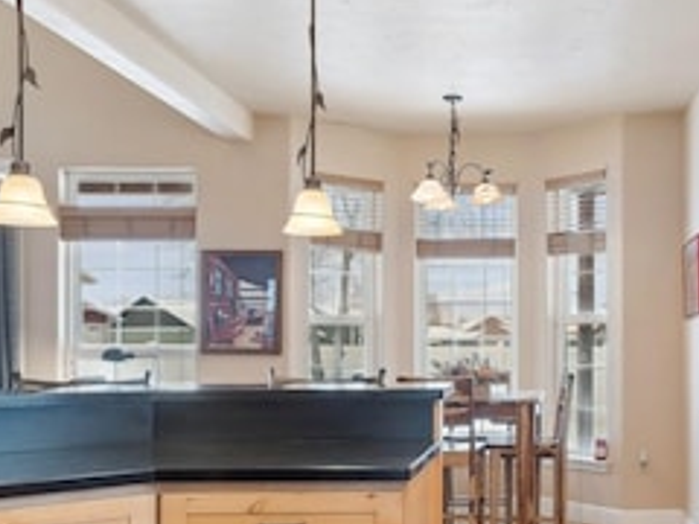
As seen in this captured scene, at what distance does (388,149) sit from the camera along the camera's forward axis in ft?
23.8

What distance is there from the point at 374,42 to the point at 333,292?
2323 millimetres

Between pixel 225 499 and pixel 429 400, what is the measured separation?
826 mm

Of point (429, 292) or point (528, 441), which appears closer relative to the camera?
point (528, 441)

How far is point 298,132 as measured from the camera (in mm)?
6855

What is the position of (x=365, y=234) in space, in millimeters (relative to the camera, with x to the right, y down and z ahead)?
(147, -190, 7121)

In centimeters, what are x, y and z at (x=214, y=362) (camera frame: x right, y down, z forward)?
(-88, 70, 678)

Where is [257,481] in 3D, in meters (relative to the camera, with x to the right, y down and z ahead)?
(-0.22, 0.55, 2.43)

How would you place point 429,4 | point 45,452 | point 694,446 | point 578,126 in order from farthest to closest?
1. point 578,126
2. point 694,446
3. point 429,4
4. point 45,452

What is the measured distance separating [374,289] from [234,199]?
1.16 meters

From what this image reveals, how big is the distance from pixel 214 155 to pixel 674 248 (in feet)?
10.4

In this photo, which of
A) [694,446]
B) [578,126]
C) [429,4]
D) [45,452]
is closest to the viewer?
[45,452]

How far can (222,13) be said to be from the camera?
190 inches

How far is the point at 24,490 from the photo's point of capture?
2.33 meters

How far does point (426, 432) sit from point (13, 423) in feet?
3.90

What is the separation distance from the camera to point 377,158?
7.17 metres

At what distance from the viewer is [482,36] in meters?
4.90

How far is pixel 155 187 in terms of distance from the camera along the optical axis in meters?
7.04

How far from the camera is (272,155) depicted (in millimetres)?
6800

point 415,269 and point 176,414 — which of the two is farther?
point 415,269

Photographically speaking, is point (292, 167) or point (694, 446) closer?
point (694, 446)

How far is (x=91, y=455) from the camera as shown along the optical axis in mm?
2817

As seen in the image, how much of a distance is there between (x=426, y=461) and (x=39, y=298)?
481cm
